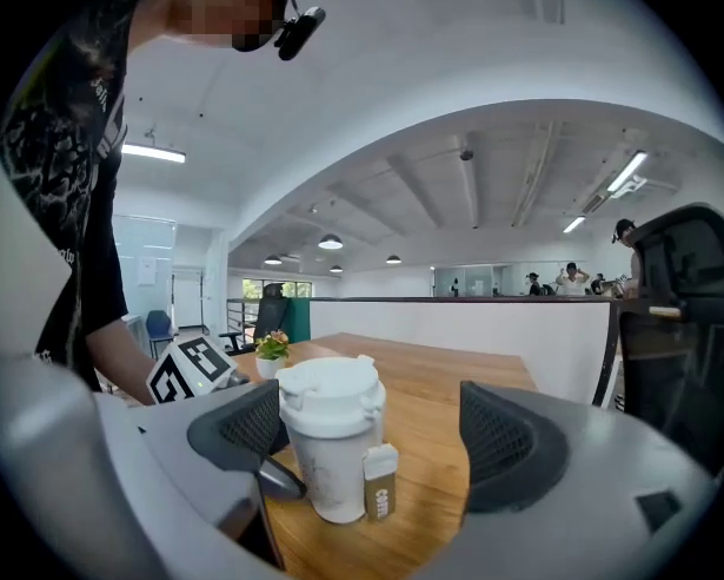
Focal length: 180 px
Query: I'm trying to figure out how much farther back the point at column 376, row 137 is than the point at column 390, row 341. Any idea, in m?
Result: About 0.17 meters
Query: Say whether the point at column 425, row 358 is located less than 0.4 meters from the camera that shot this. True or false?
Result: False
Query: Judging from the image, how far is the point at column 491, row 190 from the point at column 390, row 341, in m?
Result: About 4.71 meters
